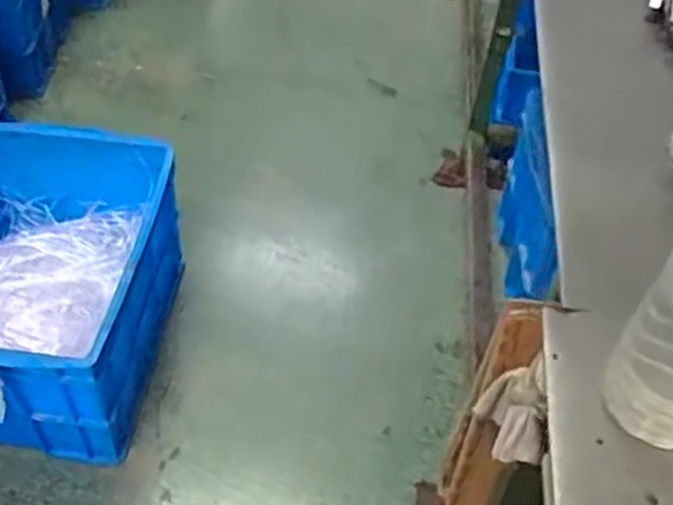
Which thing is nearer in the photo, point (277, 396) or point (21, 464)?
point (21, 464)

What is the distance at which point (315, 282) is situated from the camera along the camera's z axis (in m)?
1.767

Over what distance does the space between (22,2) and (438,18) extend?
45.28 inches

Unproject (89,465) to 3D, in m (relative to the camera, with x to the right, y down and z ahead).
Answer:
(-0.443, 0.379, 1.362)

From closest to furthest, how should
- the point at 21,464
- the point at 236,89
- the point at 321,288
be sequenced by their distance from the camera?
the point at 21,464 → the point at 321,288 → the point at 236,89

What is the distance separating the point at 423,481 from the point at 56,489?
2.121 ft

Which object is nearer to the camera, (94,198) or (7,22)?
(94,198)

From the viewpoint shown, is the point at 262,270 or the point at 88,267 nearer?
the point at 88,267

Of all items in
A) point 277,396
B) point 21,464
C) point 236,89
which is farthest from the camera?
point 236,89

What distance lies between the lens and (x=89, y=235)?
155.9 centimetres

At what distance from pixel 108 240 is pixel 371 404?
2.000ft

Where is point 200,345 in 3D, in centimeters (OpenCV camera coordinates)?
(-27.5, 18.7, 156.0)

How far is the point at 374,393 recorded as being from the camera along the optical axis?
4.973ft

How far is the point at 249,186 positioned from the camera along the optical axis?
203.2 cm

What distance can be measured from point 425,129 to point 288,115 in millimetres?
388

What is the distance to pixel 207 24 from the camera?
7.771 ft

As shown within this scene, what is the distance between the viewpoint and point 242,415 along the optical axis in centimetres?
145.3

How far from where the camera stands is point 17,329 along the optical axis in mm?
1337

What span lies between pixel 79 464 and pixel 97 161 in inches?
23.45

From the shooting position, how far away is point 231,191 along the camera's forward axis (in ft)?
6.675

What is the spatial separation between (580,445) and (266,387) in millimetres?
932

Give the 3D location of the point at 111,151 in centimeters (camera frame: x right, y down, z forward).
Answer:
(-45.1, -20.1, 154.8)

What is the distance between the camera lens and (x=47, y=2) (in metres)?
2.022
